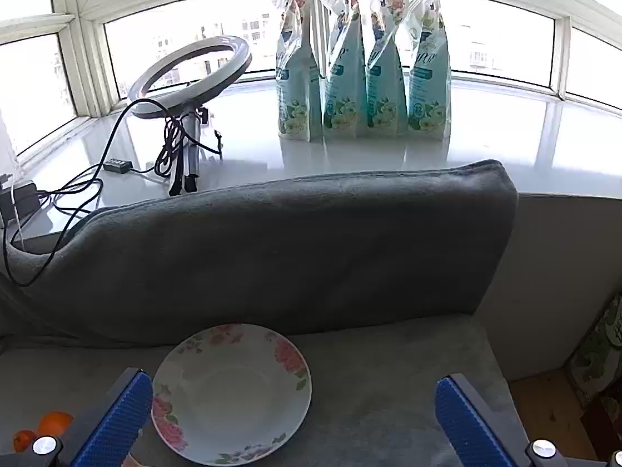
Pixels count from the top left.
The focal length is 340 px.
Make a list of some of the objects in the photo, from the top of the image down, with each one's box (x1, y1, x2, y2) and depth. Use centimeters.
1. ring light: [128, 36, 252, 196]; 46.6 cm
2. white floral plate: [152, 324, 311, 467]; 36.9 cm
3. orange fruit: [37, 411, 73, 437]; 29.0 cm
4. orange fruit: [13, 430, 37, 453]; 29.2 cm

